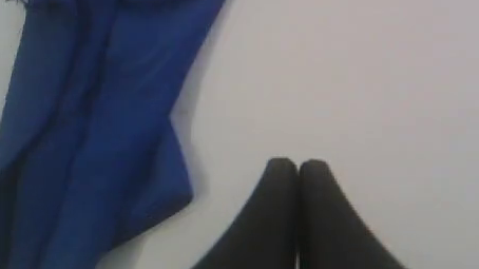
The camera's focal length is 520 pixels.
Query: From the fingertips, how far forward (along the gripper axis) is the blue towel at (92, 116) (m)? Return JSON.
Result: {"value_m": 0.252}
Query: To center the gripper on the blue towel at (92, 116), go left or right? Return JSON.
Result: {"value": "left"}
